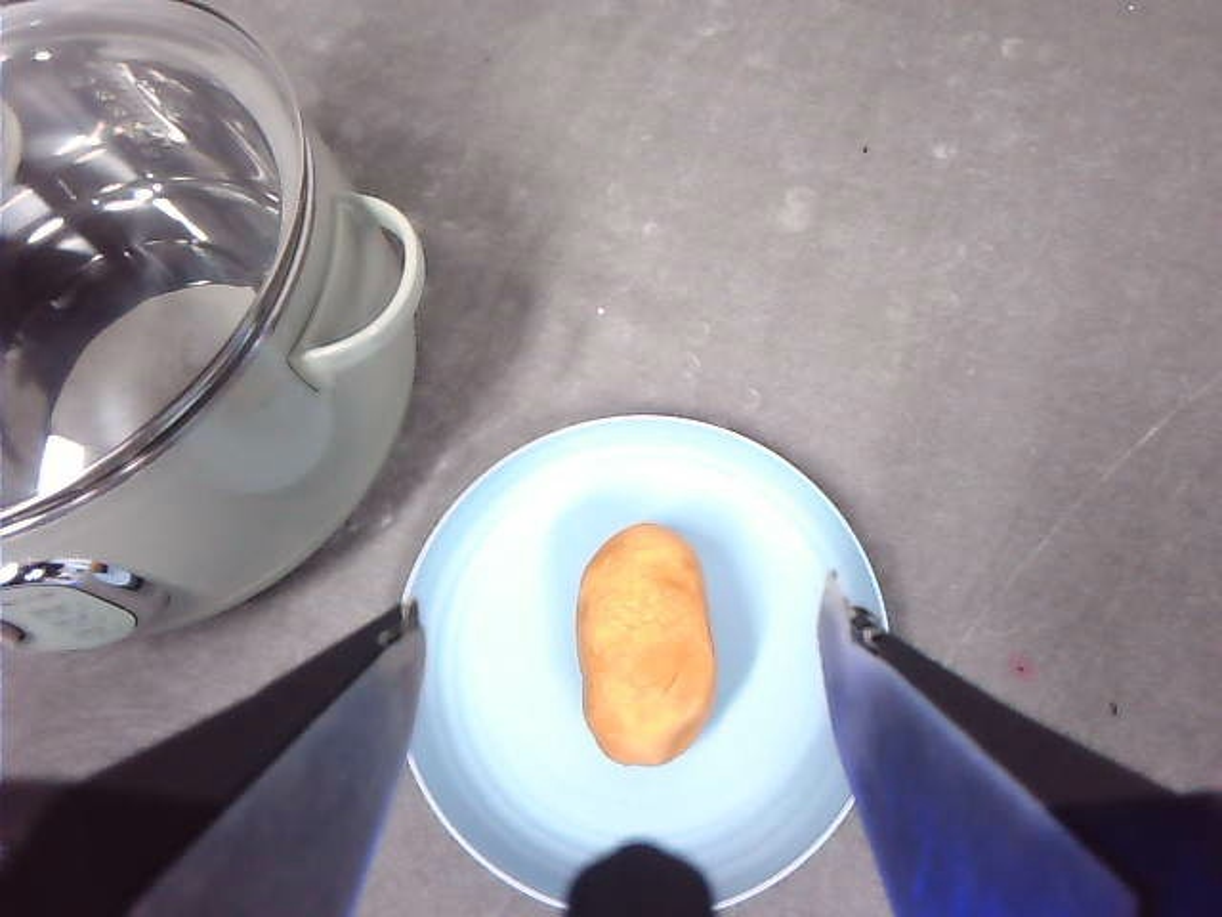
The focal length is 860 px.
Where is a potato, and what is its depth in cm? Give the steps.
Pixel: (648, 644)
Endpoints: (635, 524), (658, 764)
Size in the image = √((658 − 635)² + (764 − 524)²) = 241 px
Actual size ≈ 8.9 cm
Distance from the camera = focal length × actual size / size in the image = 860 × 8.9 / 241 = 31.8 cm
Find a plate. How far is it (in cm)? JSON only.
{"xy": [497, 631], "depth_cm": 36.8}
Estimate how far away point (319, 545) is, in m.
0.38
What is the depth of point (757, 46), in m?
0.49
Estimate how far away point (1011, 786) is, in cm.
8.1
